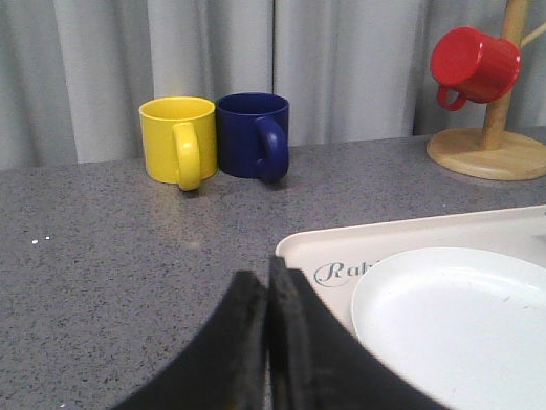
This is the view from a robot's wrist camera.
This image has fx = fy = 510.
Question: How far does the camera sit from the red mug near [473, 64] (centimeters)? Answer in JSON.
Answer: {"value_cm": 53.3}

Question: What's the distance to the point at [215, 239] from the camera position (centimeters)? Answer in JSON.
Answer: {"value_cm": 49.6}

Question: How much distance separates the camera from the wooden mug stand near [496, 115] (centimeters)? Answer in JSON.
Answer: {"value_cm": 63.0}

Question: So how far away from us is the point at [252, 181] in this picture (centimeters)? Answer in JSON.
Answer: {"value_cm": 60.6}

